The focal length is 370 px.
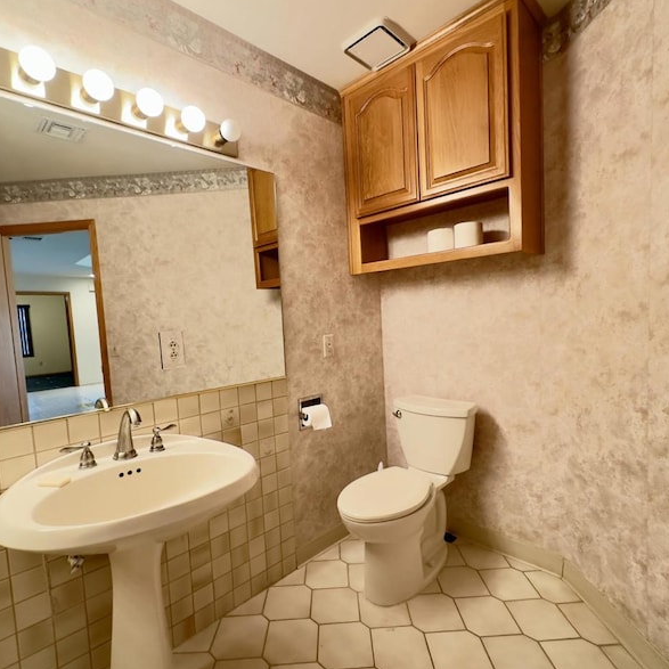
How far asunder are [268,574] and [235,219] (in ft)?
5.11

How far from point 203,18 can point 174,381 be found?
1.36 metres

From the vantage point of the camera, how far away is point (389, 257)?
210 centimetres

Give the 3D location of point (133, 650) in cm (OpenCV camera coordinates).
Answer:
(-54, 86, 99)

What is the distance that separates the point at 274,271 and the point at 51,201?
0.78 metres

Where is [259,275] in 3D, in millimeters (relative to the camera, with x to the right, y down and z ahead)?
(-321, -252, 1600)

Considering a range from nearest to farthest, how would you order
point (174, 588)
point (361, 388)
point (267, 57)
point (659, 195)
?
point (659, 195) < point (174, 588) < point (267, 57) < point (361, 388)

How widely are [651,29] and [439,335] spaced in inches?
50.5

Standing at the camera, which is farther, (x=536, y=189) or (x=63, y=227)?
(x=536, y=189)

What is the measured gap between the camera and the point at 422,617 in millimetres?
1413

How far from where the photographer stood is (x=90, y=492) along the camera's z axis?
105 centimetres

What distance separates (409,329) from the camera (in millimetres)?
2035

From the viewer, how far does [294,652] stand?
1.29 m

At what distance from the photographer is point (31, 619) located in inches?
41.5

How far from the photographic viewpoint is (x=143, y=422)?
1282 millimetres

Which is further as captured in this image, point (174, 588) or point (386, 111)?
point (386, 111)

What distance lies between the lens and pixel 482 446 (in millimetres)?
1785

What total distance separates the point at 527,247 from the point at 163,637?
174cm

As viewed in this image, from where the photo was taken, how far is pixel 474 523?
1.86m

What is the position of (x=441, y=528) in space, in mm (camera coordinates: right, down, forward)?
(519, 937, 1747)

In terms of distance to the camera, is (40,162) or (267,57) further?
(267,57)

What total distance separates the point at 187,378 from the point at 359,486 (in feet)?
2.73

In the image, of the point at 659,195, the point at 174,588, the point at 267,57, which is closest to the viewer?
the point at 659,195
